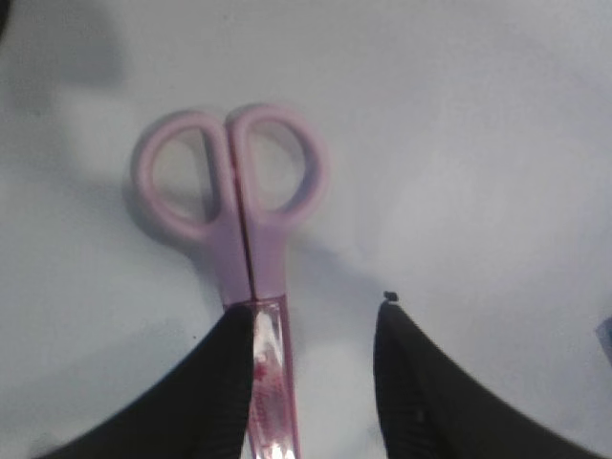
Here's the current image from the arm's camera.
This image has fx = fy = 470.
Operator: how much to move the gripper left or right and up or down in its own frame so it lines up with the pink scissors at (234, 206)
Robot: Left 23 mm, then up 26 mm.
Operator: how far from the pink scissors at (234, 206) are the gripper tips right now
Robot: 44 mm.
